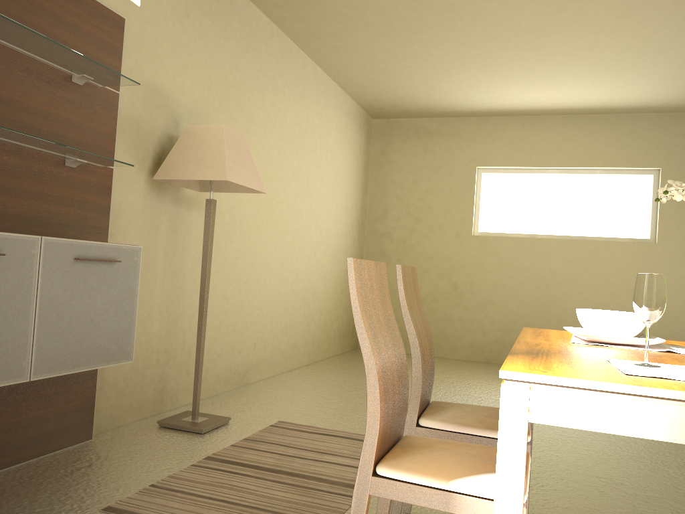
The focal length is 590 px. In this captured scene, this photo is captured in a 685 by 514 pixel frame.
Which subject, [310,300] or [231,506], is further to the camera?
[310,300]

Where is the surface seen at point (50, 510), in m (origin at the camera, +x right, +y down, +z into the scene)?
(-1.10, 0.96, 2.24)

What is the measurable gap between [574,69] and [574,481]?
394cm

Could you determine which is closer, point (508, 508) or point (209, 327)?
point (508, 508)

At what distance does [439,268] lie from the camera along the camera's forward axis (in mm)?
7373

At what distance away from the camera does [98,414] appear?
3228 mm

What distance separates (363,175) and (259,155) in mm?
2837

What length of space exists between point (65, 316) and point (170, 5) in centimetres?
212

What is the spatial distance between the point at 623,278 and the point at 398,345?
5685 mm

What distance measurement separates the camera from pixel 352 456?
3.15m

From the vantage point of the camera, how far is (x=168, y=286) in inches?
148

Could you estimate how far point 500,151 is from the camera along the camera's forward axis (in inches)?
283

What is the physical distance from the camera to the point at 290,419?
3836 millimetres

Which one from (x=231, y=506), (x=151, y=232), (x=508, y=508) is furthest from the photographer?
(x=151, y=232)

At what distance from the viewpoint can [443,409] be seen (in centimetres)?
225

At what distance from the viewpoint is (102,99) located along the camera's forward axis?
3063 millimetres

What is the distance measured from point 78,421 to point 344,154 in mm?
4449

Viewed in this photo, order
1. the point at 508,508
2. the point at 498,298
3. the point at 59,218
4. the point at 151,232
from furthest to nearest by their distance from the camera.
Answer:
the point at 498,298
the point at 151,232
the point at 59,218
the point at 508,508

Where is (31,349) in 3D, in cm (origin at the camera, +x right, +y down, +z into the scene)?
(-121, 36, 231)

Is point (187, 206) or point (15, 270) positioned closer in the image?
point (15, 270)

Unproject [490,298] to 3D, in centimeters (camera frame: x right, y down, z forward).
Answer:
(179, 50, 715)

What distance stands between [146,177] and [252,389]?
78.6 inches

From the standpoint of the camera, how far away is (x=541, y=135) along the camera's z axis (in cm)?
705
